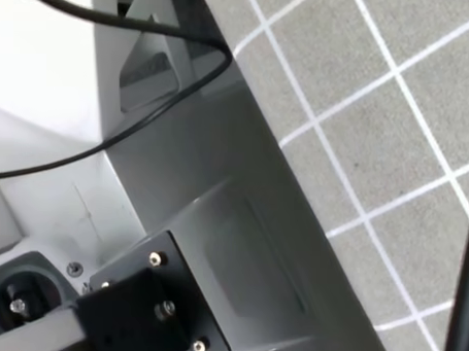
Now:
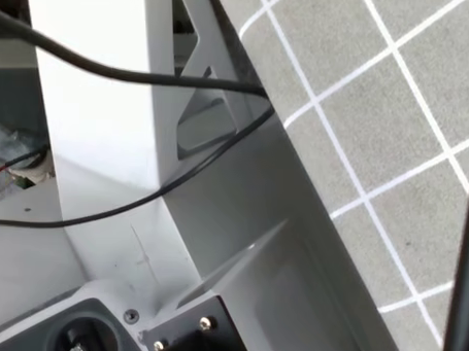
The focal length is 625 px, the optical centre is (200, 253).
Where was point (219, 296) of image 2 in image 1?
[169, 231]
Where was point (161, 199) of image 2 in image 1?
[103, 152]
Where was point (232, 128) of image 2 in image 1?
[176, 86]
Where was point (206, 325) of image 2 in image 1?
[156, 261]
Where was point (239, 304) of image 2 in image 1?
[189, 241]
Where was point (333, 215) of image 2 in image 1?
[284, 141]
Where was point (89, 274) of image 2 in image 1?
[27, 235]
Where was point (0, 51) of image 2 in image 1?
out of view
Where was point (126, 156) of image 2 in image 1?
[67, 107]
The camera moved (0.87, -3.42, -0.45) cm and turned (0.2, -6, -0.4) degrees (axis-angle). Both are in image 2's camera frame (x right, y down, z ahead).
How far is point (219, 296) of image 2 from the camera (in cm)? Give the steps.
In image 1: (169, 231)
Lens distortion: small
Without the rotation = (169, 231) rotated by (-0.2, 6, 0.4) degrees = (235, 233)
Shift in y = 233 − 296 = -63 px
Pixels from centre = 233 − 253 = -20 px
Depth = (focal length × move down − pixels from centre × move ahead) ÷ shift = (625 × (-3.42) − (-20) × (-0.45)) ÷ (-63) = (-2137.5 − 9) ÷ (-63) = -2146.5 ÷ (-63) = 34.1 cm
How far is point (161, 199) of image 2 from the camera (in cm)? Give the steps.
In image 1: (103, 152)
Lens distortion: small
Without the rotation = (103, 152) rotated by (-0.2, 6, 0.4) degrees = (170, 155)
Shift in y = 155 − 199 = -44 px
Pixels from centre = 155 − 253 = -98 px
Depth = (focal length × move down − pixels from centre × move ahead) ÷ shift = (625 × (-3.42) − (-98) × (-0.45)) ÷ (-44) = (-2137.5 − 44.1) ÷ (-44) = -2181.6 ÷ (-44) = 49.6 cm
